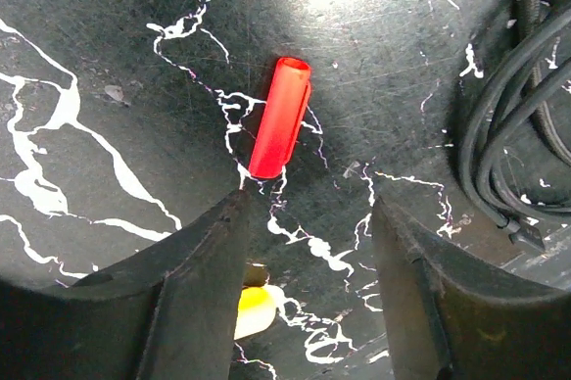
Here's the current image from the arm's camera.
Tip to tip, the red cap measures about 4.4 centimeters.
The red cap is approximately 1.3 centimeters in width.
